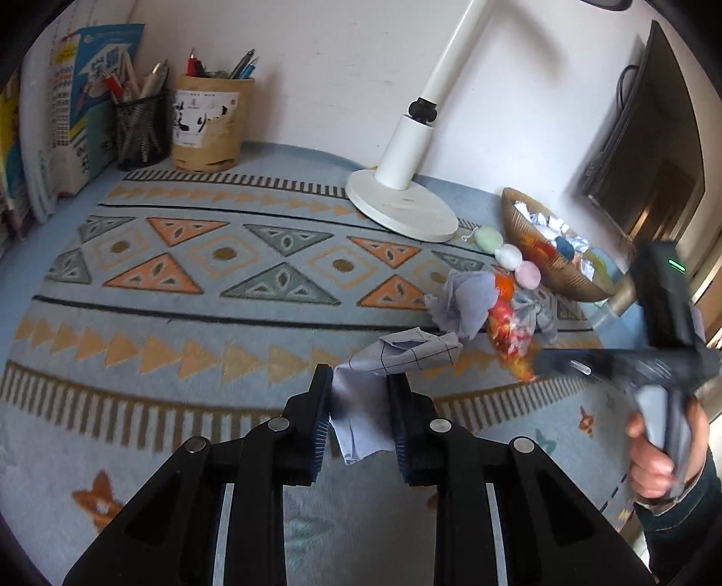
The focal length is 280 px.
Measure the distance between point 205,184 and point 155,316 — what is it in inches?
7.21

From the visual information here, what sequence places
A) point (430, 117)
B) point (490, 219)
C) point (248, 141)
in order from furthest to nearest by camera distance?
point (490, 219), point (248, 141), point (430, 117)

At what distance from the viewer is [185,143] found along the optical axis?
235mm

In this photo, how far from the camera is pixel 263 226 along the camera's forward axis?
237mm

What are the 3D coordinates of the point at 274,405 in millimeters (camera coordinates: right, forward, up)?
(-45, 140, -56)

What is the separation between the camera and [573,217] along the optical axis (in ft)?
1.750

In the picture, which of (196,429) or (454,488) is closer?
(454,488)

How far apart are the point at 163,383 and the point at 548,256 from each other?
421mm

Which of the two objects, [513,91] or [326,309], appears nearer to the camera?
[326,309]

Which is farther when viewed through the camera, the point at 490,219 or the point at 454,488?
the point at 490,219

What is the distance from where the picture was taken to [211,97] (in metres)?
0.204

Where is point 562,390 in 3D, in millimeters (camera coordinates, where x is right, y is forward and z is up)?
(217, 225, -93)

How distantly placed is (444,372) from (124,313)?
229mm

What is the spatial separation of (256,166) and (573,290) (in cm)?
46.8

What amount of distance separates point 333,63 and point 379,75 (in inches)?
2.59

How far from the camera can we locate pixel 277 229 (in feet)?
0.790

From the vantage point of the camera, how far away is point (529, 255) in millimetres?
338

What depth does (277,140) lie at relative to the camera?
1.130 ft

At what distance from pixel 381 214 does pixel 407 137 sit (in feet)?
0.386

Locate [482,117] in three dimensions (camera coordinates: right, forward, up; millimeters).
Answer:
(207, 353, 304)

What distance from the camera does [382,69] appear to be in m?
0.285

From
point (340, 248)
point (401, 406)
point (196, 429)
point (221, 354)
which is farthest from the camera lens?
point (340, 248)

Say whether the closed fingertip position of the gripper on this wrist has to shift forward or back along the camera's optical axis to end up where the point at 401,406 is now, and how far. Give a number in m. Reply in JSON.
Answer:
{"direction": "back", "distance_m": 0.041}

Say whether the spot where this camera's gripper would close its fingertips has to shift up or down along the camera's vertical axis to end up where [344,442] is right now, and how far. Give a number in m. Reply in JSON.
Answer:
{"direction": "down", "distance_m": 0.023}

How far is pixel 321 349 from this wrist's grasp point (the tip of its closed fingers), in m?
0.050

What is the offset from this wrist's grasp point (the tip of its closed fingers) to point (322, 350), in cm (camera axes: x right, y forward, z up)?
(-2.2, 4.4, 0.4)

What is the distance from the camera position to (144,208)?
0.664 feet
